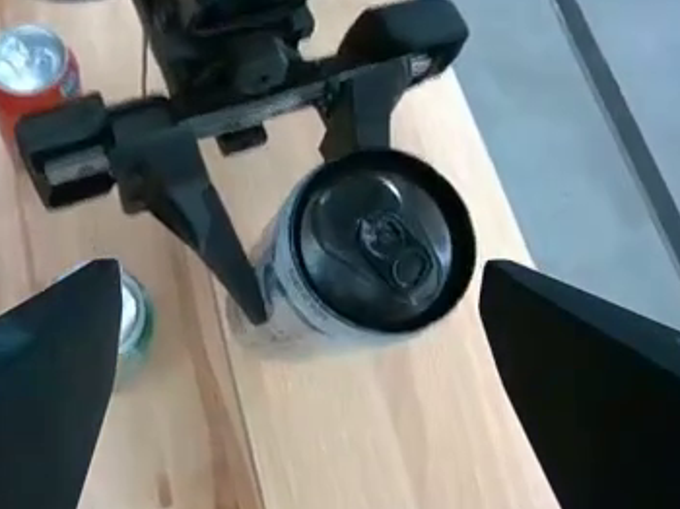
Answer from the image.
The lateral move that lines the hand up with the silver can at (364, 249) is two centimetres right.
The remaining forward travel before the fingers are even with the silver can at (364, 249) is six centimetres.
